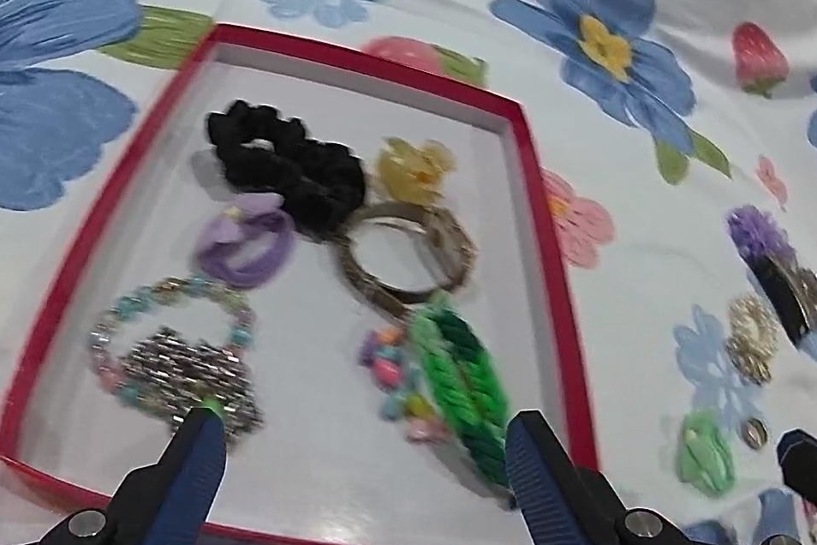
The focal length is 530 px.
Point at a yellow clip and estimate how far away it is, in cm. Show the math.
Pixel: (414, 164)
Edges: (375, 165), (446, 175)
Size in pixels = sqrt((446 - 375)^2 + (175 - 165)^2) = 72 px
Actual size: about 3.8 cm
Depth = focal length * actual size / size in pixels = 530 * 3.8 / 72 = 28.0 cm
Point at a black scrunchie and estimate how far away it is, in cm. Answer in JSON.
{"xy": [291, 161], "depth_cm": 26.6}
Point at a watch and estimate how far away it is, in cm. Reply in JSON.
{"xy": [408, 256], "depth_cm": 25.9}
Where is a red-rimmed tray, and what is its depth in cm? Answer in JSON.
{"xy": [547, 249], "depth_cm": 26.1}
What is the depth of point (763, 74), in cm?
53.1
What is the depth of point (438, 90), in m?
0.330
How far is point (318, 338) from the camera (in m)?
0.219
